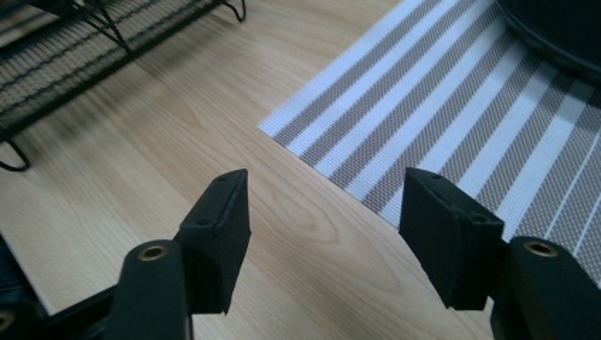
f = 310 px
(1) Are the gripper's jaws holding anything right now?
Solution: No, there is nothing between the gripper's jaws.
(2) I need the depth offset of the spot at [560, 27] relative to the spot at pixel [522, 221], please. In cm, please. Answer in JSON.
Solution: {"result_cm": 6.0}
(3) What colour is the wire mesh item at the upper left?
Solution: The wire mesh item is black.
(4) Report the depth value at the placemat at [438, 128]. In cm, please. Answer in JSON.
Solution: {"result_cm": 18.8}
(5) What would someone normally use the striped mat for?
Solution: It is normally laid under dishes to protect the table during a meal.
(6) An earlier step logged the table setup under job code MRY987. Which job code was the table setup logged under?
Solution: Job code MRY987
